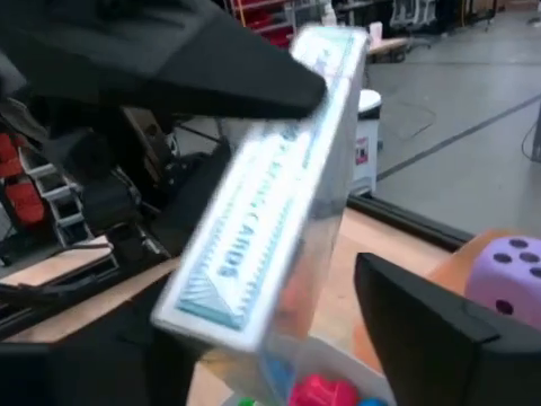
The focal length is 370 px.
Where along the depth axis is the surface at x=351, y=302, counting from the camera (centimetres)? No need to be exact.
About 47 centimetres
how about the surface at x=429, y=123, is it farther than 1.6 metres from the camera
Yes
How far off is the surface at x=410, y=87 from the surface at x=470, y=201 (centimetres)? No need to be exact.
About 253 centimetres
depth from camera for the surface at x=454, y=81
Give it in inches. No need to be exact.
About 163 inches
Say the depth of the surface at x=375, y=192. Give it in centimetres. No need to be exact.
About 241 centimetres
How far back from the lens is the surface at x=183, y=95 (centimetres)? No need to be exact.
About 8 centimetres
